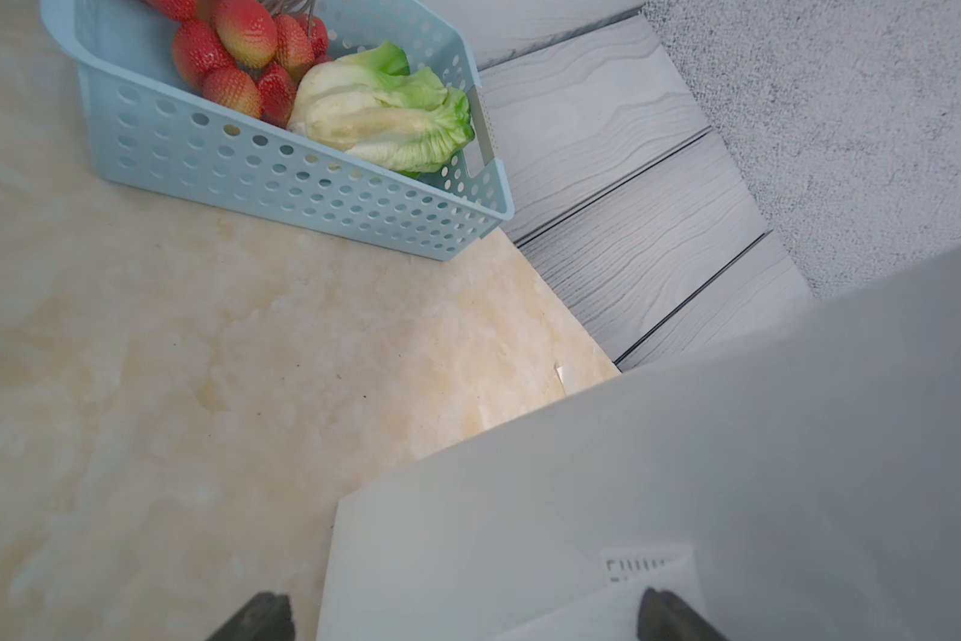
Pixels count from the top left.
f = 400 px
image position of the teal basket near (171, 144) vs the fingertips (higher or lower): higher
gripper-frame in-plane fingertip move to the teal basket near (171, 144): 143 mm left and 91 mm up
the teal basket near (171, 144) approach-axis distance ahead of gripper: 171 mm
